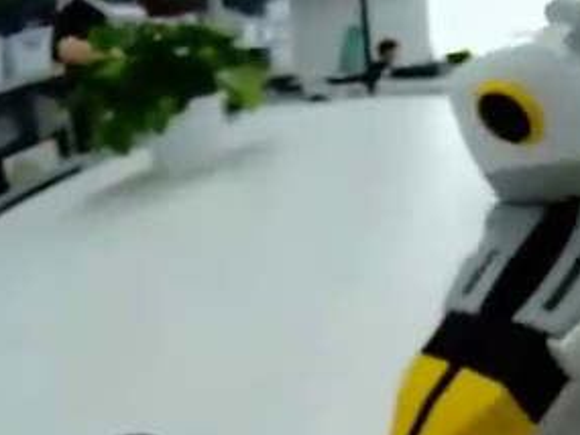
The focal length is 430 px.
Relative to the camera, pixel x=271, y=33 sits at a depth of 397.2 centimetres.
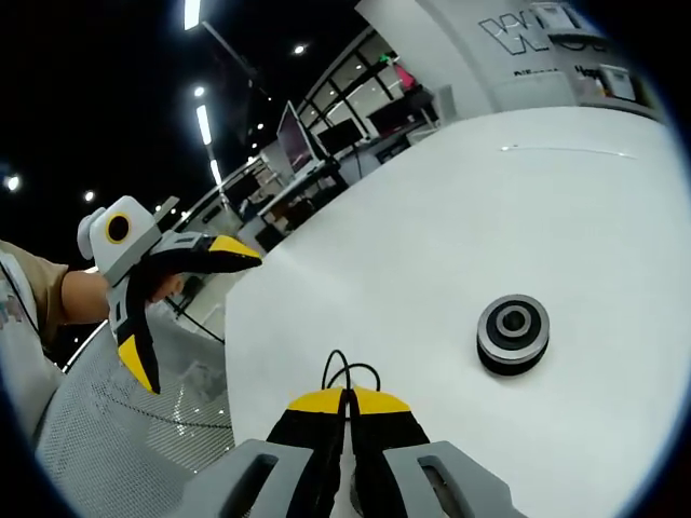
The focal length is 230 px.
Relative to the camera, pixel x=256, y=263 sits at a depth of 16.3 centimetres.
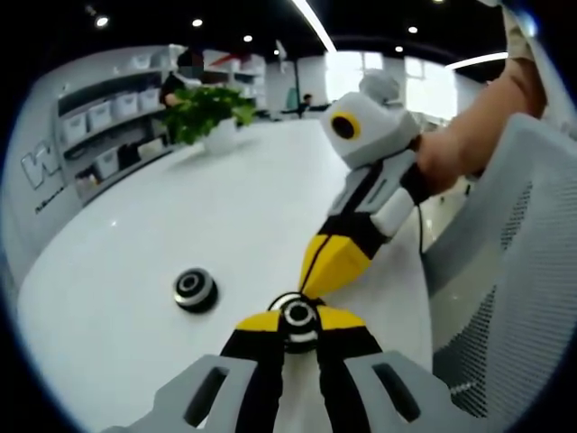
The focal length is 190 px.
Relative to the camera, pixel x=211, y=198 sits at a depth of 32.9 centimetres.
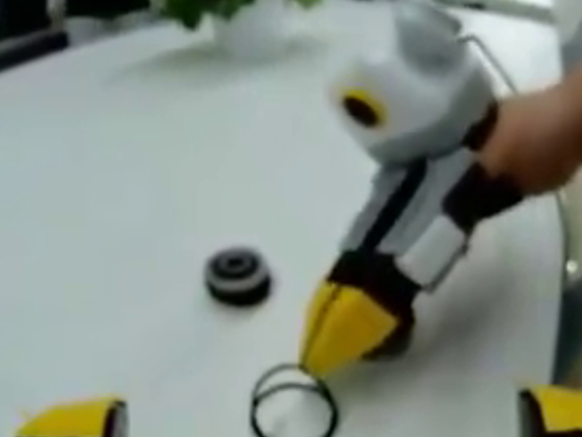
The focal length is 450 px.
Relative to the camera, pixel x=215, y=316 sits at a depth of 27.4 centimetres.
